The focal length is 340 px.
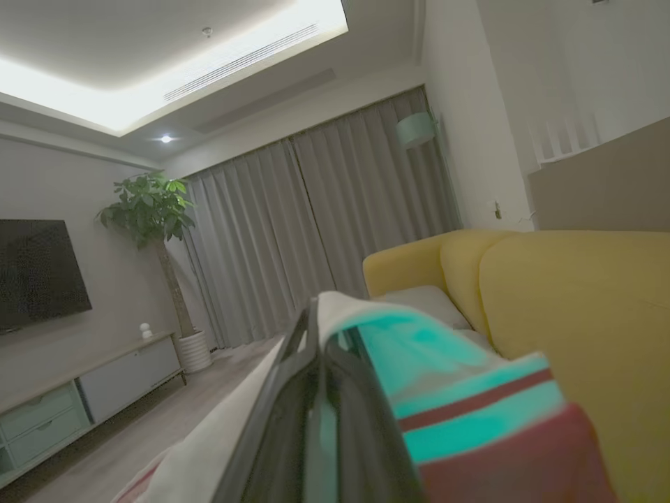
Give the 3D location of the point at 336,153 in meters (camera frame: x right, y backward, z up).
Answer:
(0.015, -3.730, 1.031)

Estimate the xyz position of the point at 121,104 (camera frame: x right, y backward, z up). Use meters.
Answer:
(-1.965, -3.144, 1.352)

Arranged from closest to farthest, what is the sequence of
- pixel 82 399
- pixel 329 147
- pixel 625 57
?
pixel 625 57, pixel 82 399, pixel 329 147

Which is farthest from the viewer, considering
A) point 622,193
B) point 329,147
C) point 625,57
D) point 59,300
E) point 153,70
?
point 329,147

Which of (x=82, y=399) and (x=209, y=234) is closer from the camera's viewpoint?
(x=82, y=399)

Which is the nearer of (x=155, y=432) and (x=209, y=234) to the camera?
(x=155, y=432)

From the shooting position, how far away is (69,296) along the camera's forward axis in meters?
2.41

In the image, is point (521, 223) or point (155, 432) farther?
point (155, 432)

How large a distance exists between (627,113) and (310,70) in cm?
267.4

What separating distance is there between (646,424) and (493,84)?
1.58 m

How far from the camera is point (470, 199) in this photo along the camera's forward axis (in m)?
2.75

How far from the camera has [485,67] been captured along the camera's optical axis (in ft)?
5.46

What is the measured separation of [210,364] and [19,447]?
1.86 meters

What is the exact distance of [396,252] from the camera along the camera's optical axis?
2780 millimetres

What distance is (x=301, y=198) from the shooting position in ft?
12.49

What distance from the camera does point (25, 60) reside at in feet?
7.49

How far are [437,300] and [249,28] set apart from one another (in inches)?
97.50

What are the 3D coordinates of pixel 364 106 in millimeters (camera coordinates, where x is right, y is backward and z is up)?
(298, -3637, 1469)

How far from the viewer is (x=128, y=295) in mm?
3011

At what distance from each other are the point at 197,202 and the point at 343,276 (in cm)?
193.2

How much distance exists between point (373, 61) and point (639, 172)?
3076 mm

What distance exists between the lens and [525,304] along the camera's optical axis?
865 millimetres

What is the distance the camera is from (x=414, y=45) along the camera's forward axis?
10.780 feet
